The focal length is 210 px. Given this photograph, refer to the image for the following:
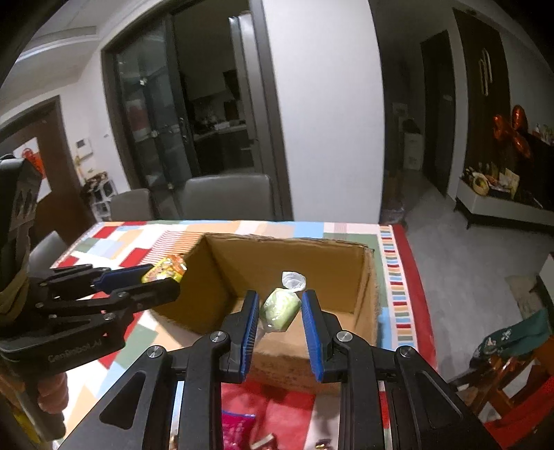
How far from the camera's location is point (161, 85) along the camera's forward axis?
1.133 metres

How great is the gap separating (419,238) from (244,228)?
1.556 m

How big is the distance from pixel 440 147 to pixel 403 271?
106.63 inches

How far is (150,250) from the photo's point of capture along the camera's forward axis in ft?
1.856

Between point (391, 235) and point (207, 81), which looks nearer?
point (391, 235)

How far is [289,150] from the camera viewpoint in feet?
3.952

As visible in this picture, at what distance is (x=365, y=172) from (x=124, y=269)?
1.283 m

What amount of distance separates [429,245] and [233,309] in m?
1.670

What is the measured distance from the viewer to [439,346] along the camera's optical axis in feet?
2.569

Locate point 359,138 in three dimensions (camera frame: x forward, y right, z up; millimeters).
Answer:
(1058, 449, 564)

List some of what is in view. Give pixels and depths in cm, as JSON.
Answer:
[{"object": "box", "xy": [294, 256], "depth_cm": 27.3}, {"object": "pale green candy", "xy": [280, 309], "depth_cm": 11.7}]

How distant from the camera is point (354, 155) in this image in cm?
112.5

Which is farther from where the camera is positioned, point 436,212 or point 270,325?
point 436,212

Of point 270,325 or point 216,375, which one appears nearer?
point 216,375

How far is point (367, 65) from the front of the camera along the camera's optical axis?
78.2 cm

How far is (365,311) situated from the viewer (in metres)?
0.204

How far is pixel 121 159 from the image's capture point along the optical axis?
1.485m

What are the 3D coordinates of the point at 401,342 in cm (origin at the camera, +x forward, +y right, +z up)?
(26.2, 18.7, -15.9)
